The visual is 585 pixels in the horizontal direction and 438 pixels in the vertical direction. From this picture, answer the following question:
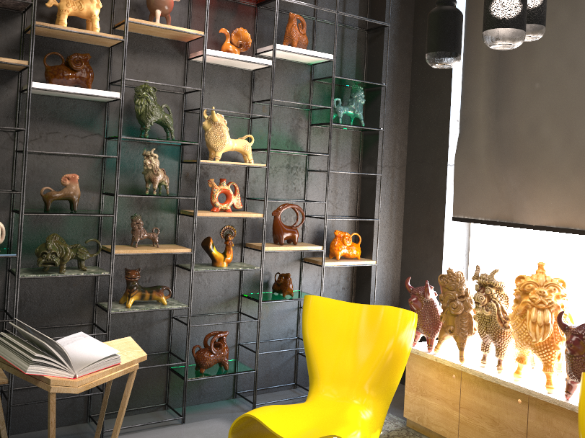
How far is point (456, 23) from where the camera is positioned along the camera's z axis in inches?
84.0

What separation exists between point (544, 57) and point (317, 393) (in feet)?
8.11

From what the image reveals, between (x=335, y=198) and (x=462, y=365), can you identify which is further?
(x=335, y=198)

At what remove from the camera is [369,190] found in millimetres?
4908

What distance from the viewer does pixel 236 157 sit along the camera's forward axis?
14.4 ft

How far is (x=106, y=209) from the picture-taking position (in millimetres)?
3921

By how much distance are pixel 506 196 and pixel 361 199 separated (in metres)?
1.18

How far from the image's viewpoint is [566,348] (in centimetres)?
306

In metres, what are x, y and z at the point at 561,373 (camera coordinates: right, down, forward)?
(1.52, 0.87, 3.66)

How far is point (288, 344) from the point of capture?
15.6 feet

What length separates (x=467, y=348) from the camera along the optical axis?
13.4 ft

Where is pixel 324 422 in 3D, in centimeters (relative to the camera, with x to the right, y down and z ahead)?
(15, 98, 317)

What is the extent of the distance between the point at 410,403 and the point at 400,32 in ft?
8.92

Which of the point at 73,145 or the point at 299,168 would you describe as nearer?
the point at 73,145

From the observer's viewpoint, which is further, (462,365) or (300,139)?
(300,139)

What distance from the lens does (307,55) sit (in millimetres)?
4299

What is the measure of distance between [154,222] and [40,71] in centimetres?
114

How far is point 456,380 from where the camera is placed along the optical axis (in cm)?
376

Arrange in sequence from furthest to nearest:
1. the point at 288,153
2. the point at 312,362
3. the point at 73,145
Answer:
the point at 288,153 → the point at 73,145 → the point at 312,362

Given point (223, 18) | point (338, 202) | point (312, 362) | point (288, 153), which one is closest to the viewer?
point (312, 362)

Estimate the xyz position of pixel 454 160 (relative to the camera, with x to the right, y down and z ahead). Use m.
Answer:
(1.19, -0.43, 4.66)

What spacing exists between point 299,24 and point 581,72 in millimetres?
1841

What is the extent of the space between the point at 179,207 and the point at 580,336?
246 cm
